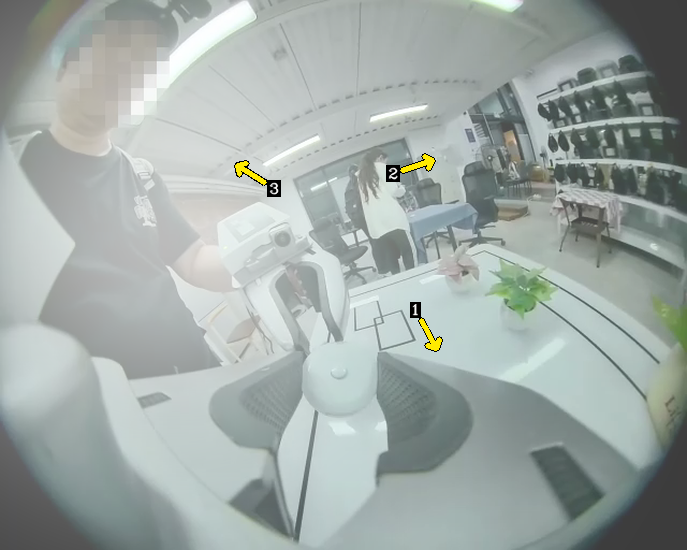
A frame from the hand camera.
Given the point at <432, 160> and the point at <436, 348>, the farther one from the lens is the point at <432, 160>.
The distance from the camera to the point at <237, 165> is two hundred forty-six centimetres.
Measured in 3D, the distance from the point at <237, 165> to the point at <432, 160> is four hundred sixty-one centimetres.
